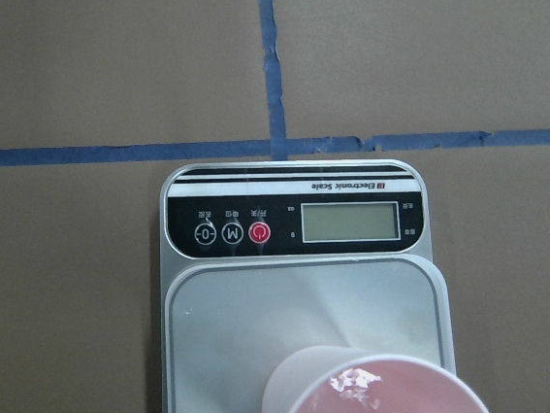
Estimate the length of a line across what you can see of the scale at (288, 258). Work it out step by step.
Actual size ≈ 14.5 cm
Edges: (162, 303), (446, 296)
Size in the image = √((446 − 162)² + (303 − 296)²) = 284 px
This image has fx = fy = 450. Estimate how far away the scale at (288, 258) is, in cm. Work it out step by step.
Depth = focal length × actual size / size in the image = 450 × 14.5 / 284 = 23.0 cm
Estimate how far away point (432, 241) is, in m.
0.27
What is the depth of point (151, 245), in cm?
26.0
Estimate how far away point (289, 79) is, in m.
0.28
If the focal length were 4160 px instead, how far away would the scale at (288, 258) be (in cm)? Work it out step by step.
Depth = focal length × actual size / size in the image = 4160 × 14.5 / 284 = 212.4 cm
